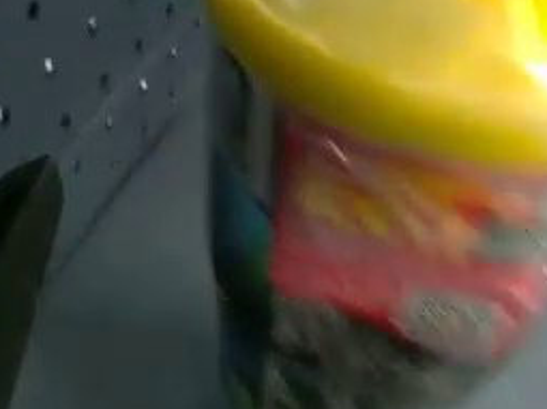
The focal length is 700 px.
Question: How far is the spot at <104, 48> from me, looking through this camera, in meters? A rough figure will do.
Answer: The depth is 0.28 meters.

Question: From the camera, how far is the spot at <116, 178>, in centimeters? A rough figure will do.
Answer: 32 centimeters, roughly.

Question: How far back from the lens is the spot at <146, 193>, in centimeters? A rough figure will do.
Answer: It's 32 centimeters away.

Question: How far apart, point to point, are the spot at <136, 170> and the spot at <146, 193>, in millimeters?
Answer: I'd say 15 millimeters.

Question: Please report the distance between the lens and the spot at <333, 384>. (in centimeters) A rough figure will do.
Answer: Close to 13 centimeters.

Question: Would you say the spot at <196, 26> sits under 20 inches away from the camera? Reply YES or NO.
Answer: YES

